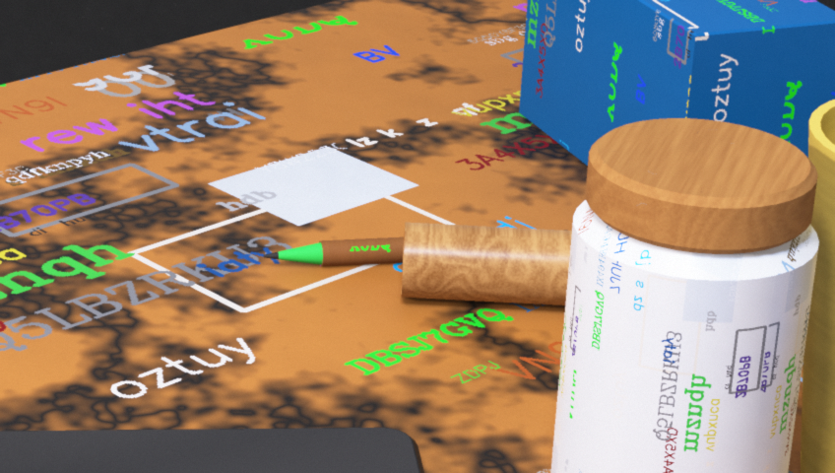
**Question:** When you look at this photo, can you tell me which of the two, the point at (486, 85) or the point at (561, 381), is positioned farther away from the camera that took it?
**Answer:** the point at (486, 85)

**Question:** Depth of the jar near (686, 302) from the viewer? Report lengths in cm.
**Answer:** about 56 centimeters

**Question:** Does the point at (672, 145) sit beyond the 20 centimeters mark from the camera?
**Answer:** yep

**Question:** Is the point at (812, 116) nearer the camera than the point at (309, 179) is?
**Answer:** yep

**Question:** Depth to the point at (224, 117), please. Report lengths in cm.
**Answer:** about 90 centimeters

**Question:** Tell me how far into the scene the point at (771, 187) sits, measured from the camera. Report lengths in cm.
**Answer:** about 56 centimeters

